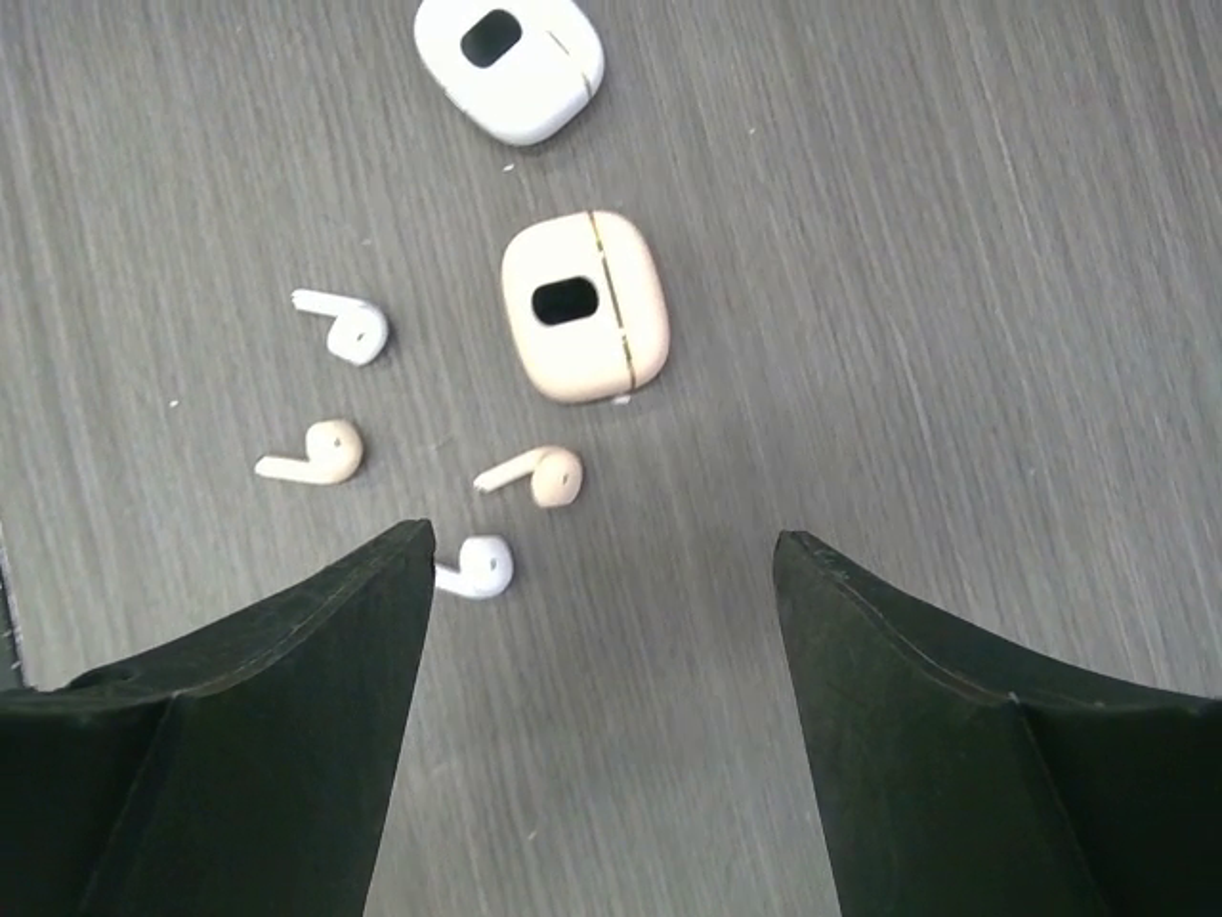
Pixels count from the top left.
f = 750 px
Wider than 2.9 centimetres? I mean the beige case.
Yes.
